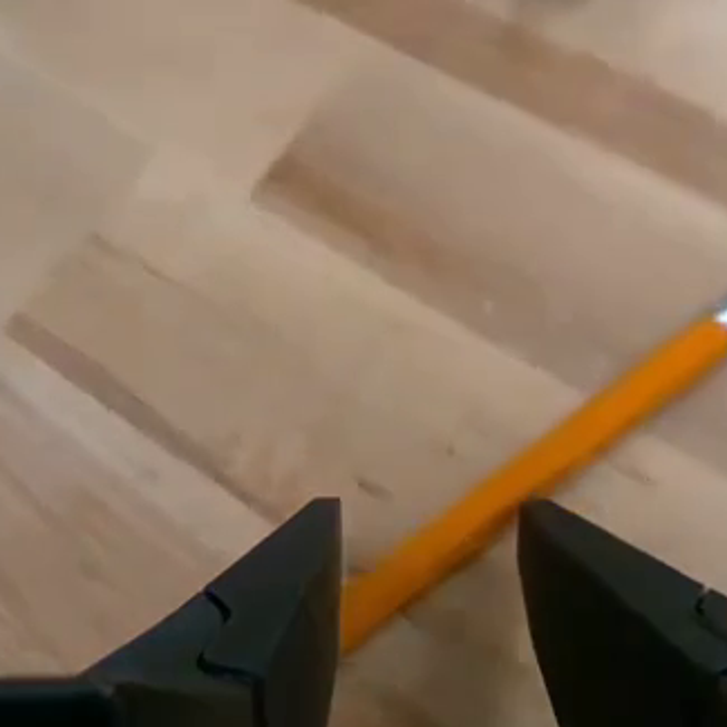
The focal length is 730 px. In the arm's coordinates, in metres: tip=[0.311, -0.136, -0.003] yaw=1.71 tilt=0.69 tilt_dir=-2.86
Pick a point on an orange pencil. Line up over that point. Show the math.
Orange pencil: pixel (455, 537)
Where the gripper would land: (443, 534)
Offset right in the picture ≈ 0.002 m
Offset up in the picture ≈ -0.001 m
Picture right, in the arm's axes = (cos(yaw), sin(yaw)) = (cos(1.71), sin(1.71)) = (-0.139, 0.990)
Picture up, in the arm's axes = (-sin(yaw), cos(yaw)) = (-0.990, -0.139)
Move = offset right × picture right + offset up × picture up = 0.002 × (-0.139, 0.990) + (-0.001) × (-0.990, -0.139) = (0.001, 0.002) m
Target = tip + move = (0.311, -0.136) + (0.001, 0.002) = (0.312, -0.134) m
Distance to move = √(0.001² + 0.002²) = 0.002 m
Already lined up (within 0.02 m)? 0.002 < 0.02, so yes
